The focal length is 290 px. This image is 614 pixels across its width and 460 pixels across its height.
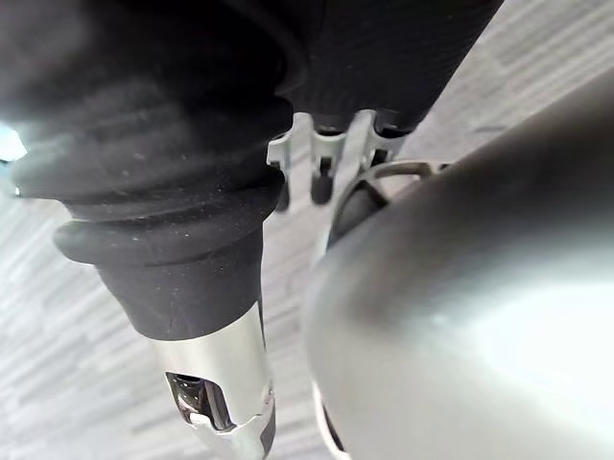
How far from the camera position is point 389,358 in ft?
0.198

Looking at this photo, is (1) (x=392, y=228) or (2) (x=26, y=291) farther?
(2) (x=26, y=291)

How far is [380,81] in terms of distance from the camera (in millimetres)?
72

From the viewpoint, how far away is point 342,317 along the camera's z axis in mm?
71

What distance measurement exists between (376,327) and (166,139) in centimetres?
5.3

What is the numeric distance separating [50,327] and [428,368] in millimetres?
1101

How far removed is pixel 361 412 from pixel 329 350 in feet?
0.050

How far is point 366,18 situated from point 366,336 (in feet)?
0.209

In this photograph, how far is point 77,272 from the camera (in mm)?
784

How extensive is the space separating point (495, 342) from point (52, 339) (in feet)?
3.664

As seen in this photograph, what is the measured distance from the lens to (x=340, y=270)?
0.081 meters

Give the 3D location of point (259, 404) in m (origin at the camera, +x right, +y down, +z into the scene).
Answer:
(-0.011, 0.043, 0.074)

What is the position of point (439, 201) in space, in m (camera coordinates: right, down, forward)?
(0.029, -0.008, 0.062)

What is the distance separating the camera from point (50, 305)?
2.704 feet

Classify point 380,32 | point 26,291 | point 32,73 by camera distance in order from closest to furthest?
point 32,73 → point 380,32 → point 26,291

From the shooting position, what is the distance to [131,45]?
32 millimetres

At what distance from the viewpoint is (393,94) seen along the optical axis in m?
0.077

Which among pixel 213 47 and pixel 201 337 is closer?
pixel 213 47

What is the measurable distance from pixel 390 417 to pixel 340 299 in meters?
0.027

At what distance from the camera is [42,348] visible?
0.841 m

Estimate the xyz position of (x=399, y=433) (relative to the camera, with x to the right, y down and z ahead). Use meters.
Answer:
(0.020, 0.041, 0.060)

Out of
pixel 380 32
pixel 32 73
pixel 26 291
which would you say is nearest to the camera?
pixel 32 73

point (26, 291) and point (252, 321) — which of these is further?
point (26, 291)
